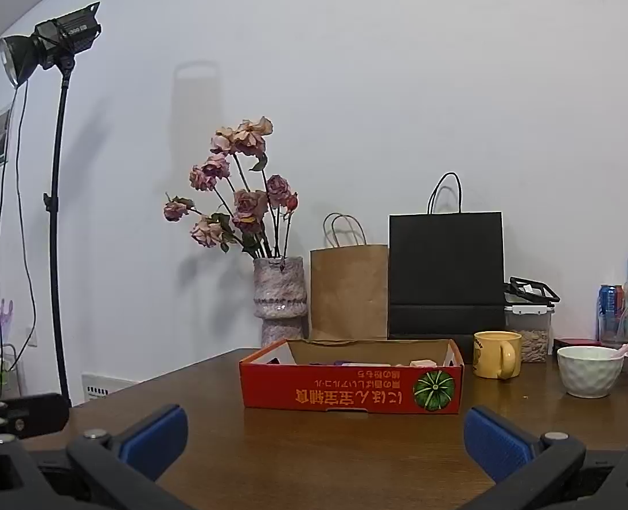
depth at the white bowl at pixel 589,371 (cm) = 53.2
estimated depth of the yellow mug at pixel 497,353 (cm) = 70.9
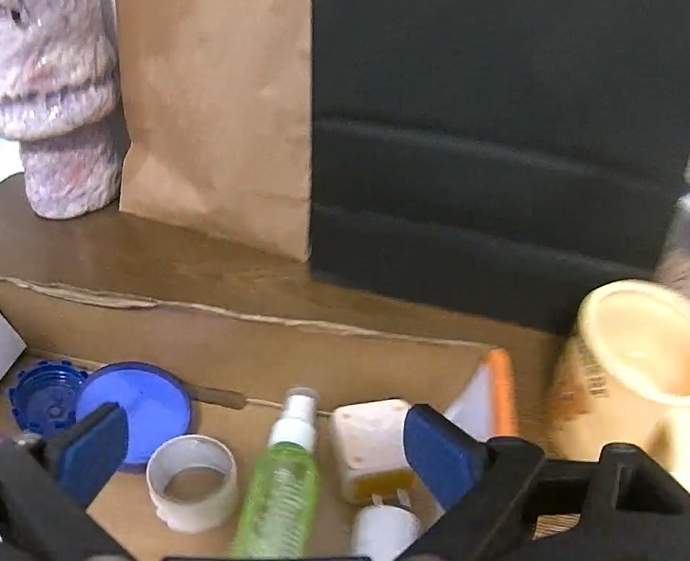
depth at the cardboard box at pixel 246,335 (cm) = 28.4
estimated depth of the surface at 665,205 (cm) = 29.9
